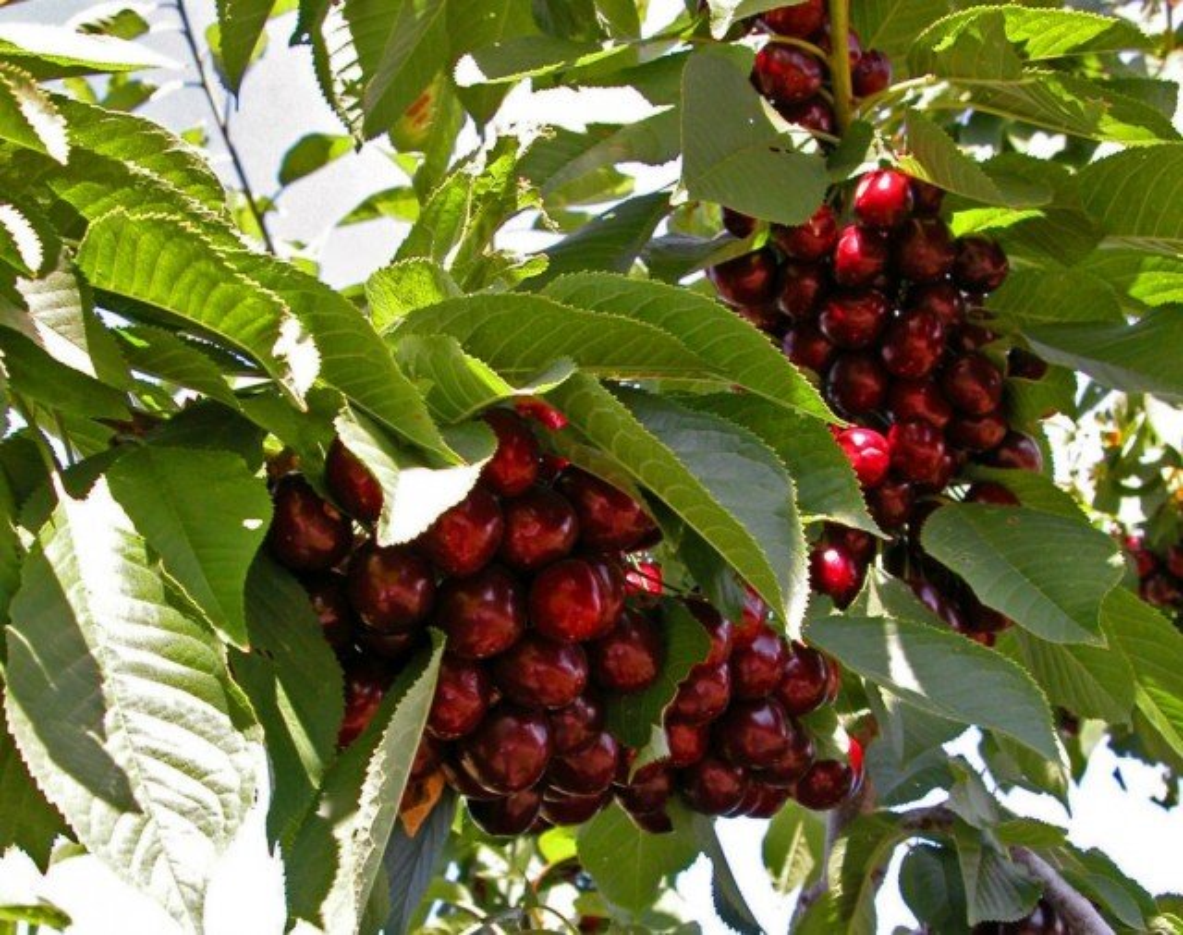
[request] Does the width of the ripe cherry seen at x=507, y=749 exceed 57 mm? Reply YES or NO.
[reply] NO
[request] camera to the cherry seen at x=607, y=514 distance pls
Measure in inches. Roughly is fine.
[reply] 24 in
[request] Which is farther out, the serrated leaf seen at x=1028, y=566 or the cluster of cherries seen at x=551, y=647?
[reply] the serrated leaf
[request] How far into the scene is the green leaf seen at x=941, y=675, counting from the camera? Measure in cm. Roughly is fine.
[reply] 66 cm
